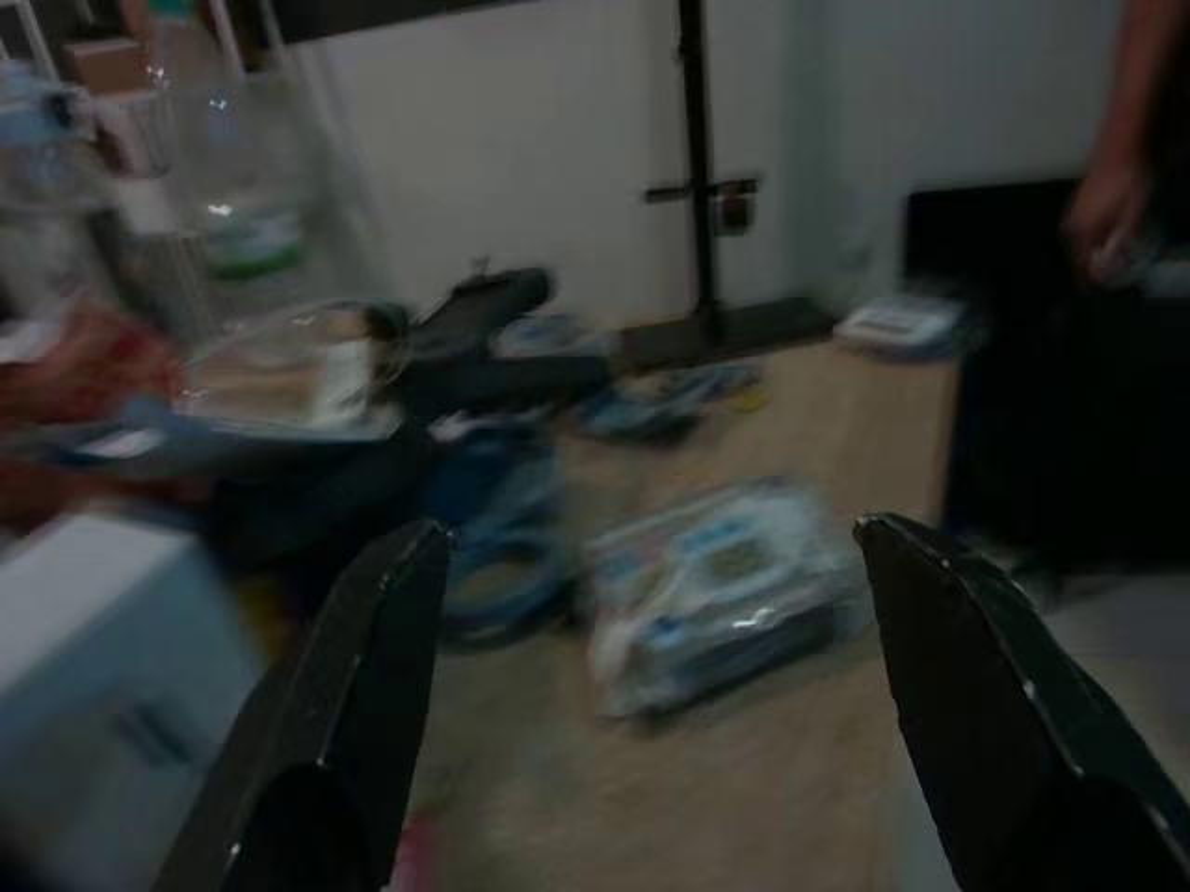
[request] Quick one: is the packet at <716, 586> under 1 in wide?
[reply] no
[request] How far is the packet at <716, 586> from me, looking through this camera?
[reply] The depth is 11.0 in.
